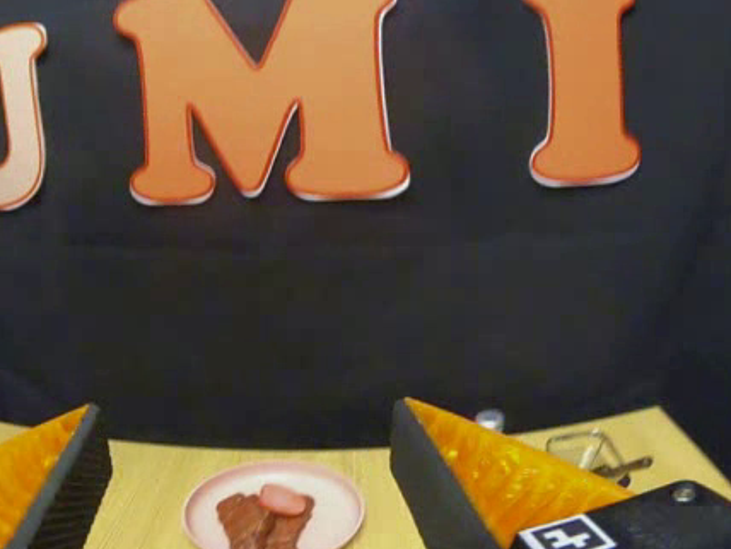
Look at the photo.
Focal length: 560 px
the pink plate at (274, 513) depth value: 21.0 in.
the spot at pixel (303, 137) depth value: 24.9 in.
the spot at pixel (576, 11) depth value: 22.2 in.
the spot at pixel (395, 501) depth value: 23.2 in.
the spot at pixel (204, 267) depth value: 27.9 in.
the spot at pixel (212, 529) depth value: 21.0 in.
